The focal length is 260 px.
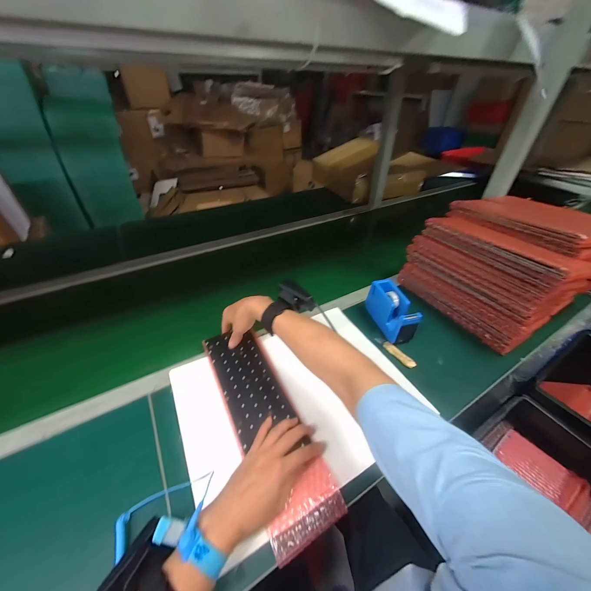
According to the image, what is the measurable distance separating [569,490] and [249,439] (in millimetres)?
816

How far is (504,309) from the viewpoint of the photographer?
0.511m

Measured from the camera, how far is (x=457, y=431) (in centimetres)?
23.1

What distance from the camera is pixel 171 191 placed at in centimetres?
244.6

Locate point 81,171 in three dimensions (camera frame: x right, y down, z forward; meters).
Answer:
(-1.613, -0.933, 1.930)

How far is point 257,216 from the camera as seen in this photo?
70.48 inches

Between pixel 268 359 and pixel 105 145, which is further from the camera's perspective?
pixel 105 145

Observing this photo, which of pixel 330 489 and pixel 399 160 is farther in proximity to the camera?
pixel 399 160

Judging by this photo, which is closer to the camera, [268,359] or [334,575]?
[268,359]

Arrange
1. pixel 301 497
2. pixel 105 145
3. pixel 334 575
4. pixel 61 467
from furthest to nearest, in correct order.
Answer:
1. pixel 105 145
2. pixel 334 575
3. pixel 61 467
4. pixel 301 497

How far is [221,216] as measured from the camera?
1695 millimetres

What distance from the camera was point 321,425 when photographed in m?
0.415

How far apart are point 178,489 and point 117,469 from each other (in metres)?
0.152

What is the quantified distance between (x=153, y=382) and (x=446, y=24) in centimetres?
68.4

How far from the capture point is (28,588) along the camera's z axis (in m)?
0.310

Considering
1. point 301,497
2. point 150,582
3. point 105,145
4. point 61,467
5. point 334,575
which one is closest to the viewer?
point 150,582

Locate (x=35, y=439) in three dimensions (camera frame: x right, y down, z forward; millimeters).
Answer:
(-399, 220, 394)

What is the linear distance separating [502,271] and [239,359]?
541mm

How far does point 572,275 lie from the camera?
1.370 feet

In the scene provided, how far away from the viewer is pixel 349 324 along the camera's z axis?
1.950 ft

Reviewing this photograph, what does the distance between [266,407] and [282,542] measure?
0.540 feet

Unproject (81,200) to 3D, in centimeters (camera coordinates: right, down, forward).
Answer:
(-167.7, -74.2, 201.4)

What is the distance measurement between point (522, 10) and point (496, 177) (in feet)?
1.210
